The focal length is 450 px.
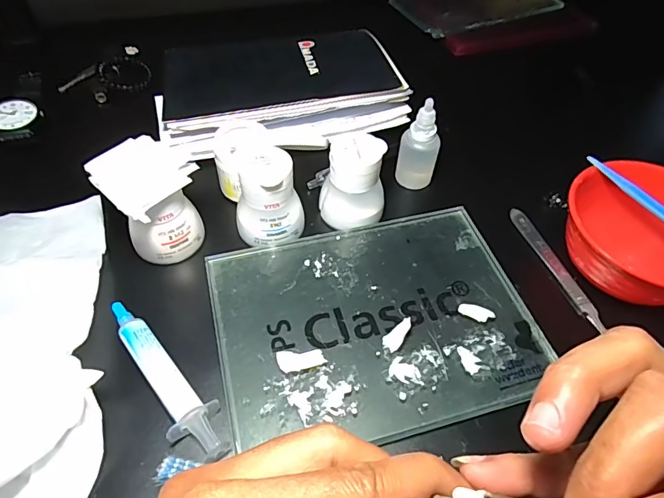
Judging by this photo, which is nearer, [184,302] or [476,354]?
[476,354]

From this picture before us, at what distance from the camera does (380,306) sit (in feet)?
0.99

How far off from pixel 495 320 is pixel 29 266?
1.006ft

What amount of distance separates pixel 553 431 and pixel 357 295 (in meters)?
0.18

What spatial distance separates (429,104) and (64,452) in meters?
0.32

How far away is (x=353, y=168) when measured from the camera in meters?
0.31

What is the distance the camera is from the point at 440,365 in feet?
0.90

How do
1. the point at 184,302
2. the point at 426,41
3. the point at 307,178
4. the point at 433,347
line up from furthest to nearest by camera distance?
the point at 426,41, the point at 307,178, the point at 184,302, the point at 433,347

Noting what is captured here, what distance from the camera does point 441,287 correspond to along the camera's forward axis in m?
0.32

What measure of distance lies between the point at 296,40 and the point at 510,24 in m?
0.27

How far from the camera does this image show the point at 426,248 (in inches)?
13.28

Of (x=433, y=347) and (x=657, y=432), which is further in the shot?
(x=433, y=347)

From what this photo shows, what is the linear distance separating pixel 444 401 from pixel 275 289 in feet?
0.43

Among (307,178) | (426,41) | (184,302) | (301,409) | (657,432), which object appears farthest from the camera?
(426,41)

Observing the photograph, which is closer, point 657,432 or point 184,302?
point 657,432

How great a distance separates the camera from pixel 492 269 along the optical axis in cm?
32.7

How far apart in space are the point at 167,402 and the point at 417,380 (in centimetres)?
14.3

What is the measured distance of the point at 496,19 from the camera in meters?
0.54

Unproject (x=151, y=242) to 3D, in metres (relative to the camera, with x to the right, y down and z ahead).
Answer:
(-0.123, -0.005, 0.309)

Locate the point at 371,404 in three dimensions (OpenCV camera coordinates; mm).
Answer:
(22, 89, 261)

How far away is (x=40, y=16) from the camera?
1.689ft

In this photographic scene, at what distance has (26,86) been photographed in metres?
0.44

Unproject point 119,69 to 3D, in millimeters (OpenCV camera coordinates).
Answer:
(-217, -183, 462)
